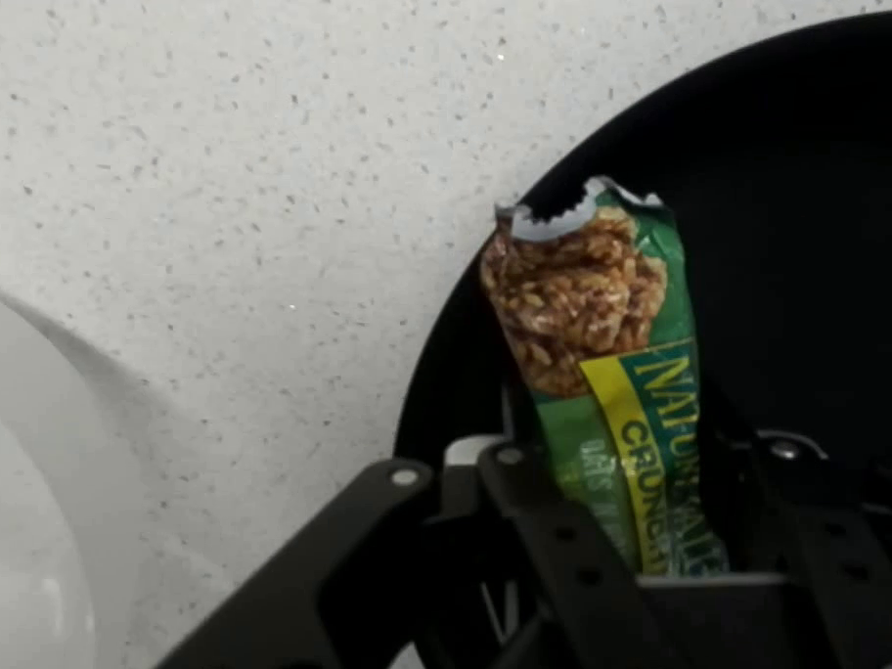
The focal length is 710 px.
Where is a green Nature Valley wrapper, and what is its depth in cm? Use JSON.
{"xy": [581, 270], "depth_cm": 14.6}
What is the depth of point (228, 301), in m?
0.25
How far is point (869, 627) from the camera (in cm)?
7.8
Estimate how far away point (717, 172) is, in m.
0.24
